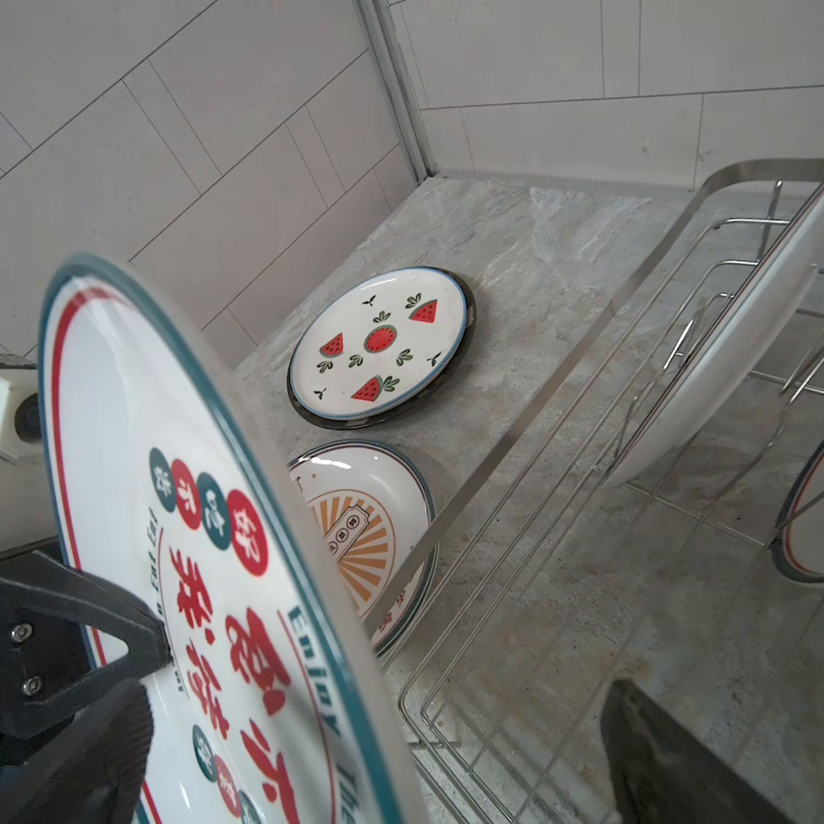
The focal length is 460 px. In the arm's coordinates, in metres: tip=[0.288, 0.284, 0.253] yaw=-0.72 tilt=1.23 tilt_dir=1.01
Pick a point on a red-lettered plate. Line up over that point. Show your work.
Red-lettered plate: pixel (184, 513)
Where the gripper would land: (535, 818)
Error right in the picture ≈ -0.045 m
Error up in the picture ≈ 0.047 m
Picture right, in the arm's axes = (cos(yaw), sin(yaw)) = (cos(-0.72), sin(-0.72)) = (0.752, -0.659)
Picture up, in the arm's axes = (-sin(yaw), cos(yaw)) = (0.659, 0.752)
Move = error right × picture right + error up × picture up = -0.045 × (0.752, -0.659) + 0.047 × (0.659, 0.752) = (-0.003, 0.065) m
Goal = tip + move = (0.288, 0.284) + (-0.003, 0.065) = (0.285, 0.349) m
Length of the move = √((-0.003)² + 0.065²) = 0.065 m
Already lined up (within 0.02 m)? 0.065 ≥ 0.02, so no
